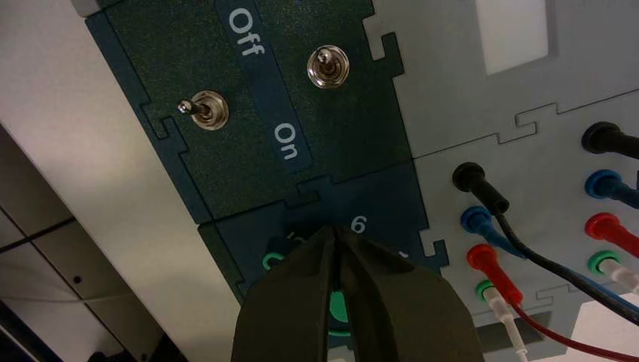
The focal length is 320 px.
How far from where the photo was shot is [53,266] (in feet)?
1.24

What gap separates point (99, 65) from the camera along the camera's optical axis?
0.700 feet

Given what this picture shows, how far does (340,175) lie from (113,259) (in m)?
0.24

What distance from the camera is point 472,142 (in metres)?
0.14

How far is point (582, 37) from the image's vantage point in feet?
0.41

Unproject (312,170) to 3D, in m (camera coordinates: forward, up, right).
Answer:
(0.147, 0.004, -0.003)

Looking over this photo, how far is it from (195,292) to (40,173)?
0.16 m

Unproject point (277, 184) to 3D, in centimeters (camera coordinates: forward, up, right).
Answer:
(15.0, -0.3, -1.9)

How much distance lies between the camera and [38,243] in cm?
36.2

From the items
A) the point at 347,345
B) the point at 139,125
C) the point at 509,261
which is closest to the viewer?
the point at 509,261

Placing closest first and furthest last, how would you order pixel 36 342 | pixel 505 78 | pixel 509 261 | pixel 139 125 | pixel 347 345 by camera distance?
pixel 505 78
pixel 509 261
pixel 347 345
pixel 139 125
pixel 36 342

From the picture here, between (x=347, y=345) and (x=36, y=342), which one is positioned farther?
(x=36, y=342)

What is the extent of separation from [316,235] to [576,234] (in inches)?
5.18

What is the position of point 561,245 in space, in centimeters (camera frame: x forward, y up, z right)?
(15.8, -3.3, 12.1)

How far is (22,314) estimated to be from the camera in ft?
1.23

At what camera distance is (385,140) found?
141mm

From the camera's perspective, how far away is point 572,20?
0.12 m

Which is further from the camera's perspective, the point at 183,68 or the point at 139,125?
the point at 139,125

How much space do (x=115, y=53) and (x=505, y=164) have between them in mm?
174

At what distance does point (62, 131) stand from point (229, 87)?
178 mm

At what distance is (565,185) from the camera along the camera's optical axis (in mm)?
146

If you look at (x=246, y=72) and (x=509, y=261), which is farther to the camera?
(x=509, y=261)

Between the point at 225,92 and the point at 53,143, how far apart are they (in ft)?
0.61
